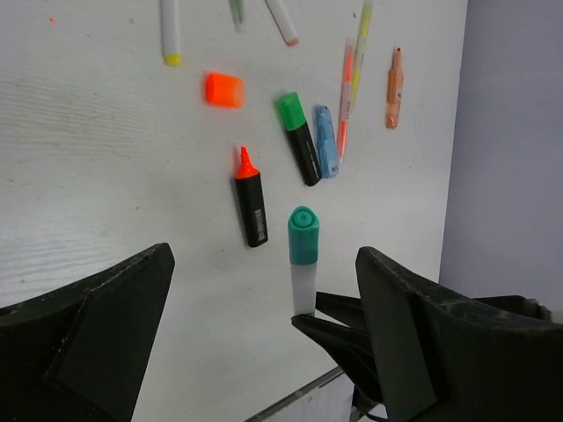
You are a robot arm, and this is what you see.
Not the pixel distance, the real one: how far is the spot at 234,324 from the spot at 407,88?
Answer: roughly 44.8 centimeters
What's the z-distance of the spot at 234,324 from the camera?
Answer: The spot at 234,324 sits about 35.5 centimeters away.
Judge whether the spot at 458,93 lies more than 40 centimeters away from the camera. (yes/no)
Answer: yes
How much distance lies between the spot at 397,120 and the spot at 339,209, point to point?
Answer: About 17.9 centimeters.
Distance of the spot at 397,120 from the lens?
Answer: It's about 52.2 centimeters away.
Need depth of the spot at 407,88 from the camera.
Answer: 54.8 centimeters.
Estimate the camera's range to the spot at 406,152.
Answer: Roughly 57.4 centimeters from the viewpoint.
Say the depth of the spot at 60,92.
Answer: Roughly 22.4 centimeters from the viewpoint.
